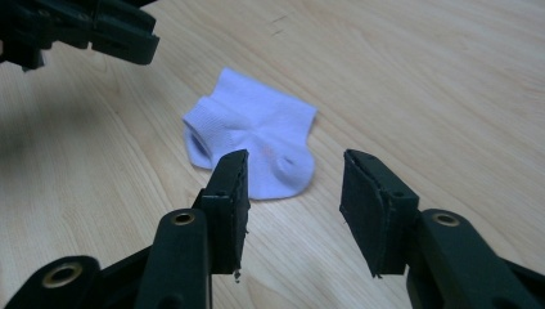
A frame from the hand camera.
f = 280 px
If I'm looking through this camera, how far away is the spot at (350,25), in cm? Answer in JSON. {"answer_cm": 30.0}
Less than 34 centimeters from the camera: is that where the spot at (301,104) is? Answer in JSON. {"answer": true}
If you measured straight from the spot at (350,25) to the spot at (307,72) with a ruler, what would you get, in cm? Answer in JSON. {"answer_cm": 9.1}
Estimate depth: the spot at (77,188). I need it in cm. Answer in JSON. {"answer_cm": 20.4}
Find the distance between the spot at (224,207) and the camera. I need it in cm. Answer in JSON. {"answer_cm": 7.3}
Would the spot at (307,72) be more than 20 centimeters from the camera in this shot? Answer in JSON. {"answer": true}
